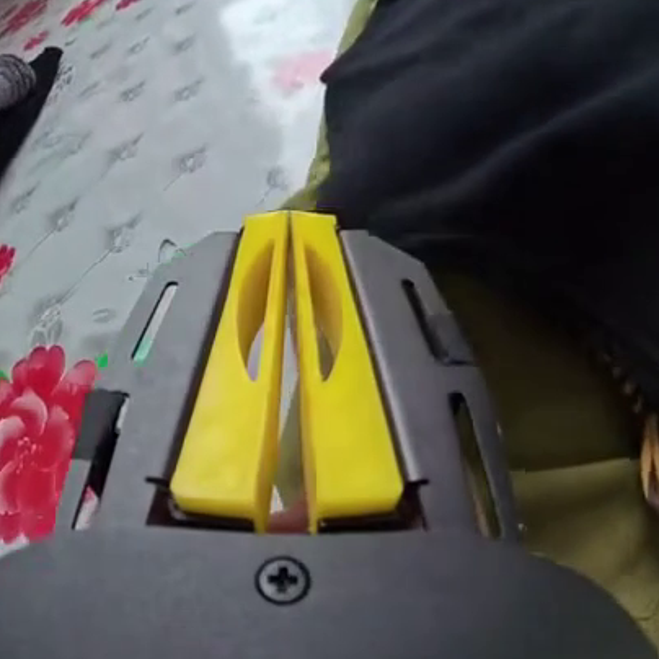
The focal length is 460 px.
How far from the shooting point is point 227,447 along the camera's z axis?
7.0cm

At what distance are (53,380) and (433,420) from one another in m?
0.441

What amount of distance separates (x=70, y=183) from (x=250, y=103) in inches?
10.58

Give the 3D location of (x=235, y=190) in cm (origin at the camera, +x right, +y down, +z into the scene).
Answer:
(-9.3, -13.8, 43.6)

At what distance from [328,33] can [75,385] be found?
0.510 meters

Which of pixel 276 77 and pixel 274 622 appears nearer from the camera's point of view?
pixel 274 622

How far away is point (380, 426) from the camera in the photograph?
7.4cm

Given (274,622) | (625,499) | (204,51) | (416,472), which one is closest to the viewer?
(274,622)

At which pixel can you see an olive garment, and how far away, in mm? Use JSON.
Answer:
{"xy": [560, 423], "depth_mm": 275}

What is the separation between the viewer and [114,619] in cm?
4.6

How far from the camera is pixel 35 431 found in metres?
0.389

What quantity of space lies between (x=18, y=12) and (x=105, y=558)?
1637mm

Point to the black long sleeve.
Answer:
(589, 145)

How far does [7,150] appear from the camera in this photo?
0.584 meters

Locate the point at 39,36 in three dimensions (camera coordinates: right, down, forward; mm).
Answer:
(-707, -692, 813)

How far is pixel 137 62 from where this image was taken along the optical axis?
604 millimetres

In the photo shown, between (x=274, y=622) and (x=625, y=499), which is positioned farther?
(x=625, y=499)

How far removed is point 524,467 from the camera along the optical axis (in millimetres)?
271

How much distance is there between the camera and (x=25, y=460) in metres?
0.380
